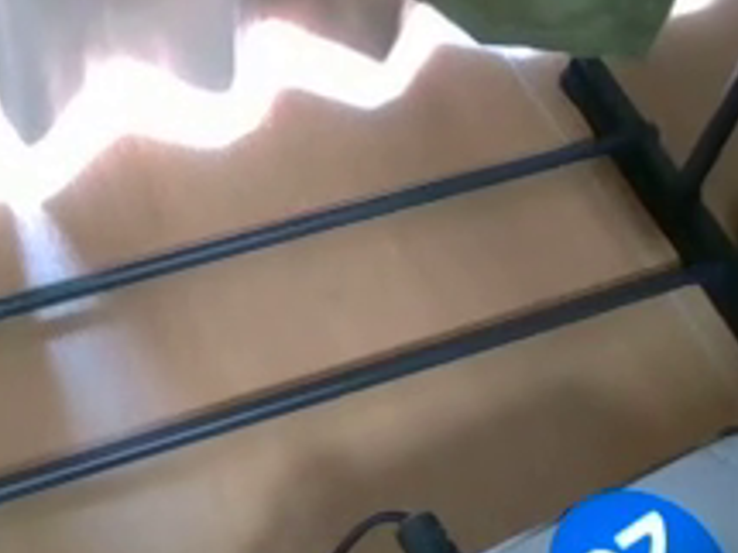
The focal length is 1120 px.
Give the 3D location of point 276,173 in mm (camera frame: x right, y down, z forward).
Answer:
(-97, -101, 1088)

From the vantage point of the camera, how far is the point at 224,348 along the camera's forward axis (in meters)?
0.983

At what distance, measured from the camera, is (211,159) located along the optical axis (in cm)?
108.0

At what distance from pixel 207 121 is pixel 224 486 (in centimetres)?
35.7

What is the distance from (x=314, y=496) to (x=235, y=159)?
13.89 inches

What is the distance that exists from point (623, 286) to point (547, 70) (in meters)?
0.269

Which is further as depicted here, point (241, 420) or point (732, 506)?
point (241, 420)

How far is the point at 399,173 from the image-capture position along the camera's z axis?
1113 millimetres

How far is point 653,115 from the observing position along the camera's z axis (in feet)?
3.922

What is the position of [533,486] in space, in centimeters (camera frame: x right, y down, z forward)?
(13.2, 17.5, 95.0)

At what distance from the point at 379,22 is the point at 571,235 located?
27.8 centimetres

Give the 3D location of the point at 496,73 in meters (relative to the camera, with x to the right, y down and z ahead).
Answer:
(0.126, -0.214, 1.192)

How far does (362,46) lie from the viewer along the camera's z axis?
3.540ft

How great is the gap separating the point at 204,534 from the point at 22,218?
1.172 ft

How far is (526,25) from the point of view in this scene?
0.610 meters

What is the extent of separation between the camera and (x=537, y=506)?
3.071 ft

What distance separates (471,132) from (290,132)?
188mm

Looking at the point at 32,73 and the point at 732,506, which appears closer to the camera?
the point at 732,506

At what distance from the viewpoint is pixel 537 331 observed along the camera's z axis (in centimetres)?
103.7

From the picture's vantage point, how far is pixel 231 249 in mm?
1035
